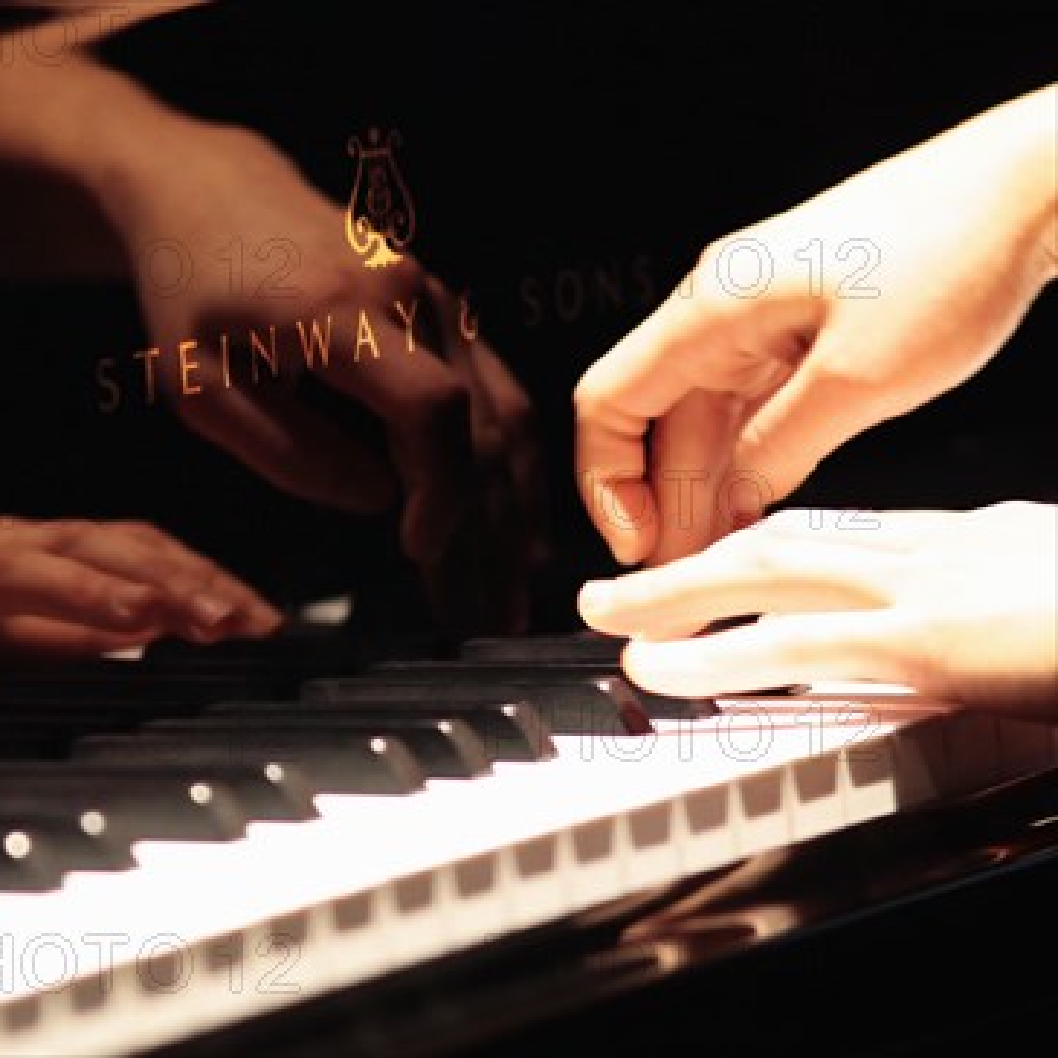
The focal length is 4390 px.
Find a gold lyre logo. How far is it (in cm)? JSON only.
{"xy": [378, 201], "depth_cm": 120.1}
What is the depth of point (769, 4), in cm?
133.5
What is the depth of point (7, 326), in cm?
110.7
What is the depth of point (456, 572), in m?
1.23
